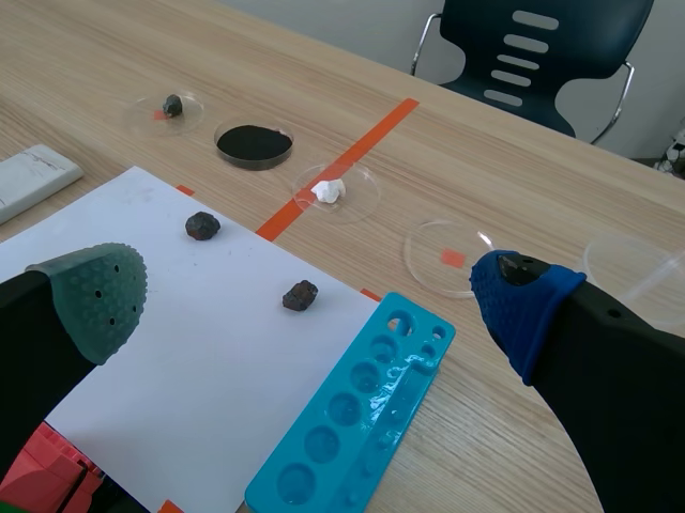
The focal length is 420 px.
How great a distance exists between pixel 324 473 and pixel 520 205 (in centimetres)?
36.7

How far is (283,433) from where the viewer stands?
285mm

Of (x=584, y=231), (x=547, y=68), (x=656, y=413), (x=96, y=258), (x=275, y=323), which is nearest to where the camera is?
(x=656, y=413)

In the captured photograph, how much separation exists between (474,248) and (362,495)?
26.8cm

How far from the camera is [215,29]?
26.08 inches

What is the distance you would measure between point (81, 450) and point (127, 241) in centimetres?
17.9

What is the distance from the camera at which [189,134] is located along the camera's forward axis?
0.48 meters

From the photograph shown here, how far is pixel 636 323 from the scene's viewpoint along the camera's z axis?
0.07m

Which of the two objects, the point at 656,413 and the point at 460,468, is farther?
the point at 460,468

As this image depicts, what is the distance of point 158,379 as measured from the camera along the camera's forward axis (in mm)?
299

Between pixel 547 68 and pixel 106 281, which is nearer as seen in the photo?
pixel 106 281

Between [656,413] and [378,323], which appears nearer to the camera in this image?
[656,413]

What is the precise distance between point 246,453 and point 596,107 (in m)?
1.78

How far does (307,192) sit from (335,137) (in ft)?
0.35

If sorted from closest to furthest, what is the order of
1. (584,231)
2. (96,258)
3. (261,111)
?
(96,258) → (584,231) → (261,111)

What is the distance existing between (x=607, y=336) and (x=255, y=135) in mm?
472

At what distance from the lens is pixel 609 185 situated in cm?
50.7

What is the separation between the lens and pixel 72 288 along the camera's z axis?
0.290ft

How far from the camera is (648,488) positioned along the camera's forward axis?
68 millimetres

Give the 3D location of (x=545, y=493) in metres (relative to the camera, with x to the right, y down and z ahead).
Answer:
(0.132, 0.161, 0.278)

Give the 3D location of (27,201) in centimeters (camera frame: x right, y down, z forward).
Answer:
(-29.7, -4.9, 38.1)

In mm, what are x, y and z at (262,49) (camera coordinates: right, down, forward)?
(-132, -313, 635)

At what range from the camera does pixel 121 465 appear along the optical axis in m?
0.26
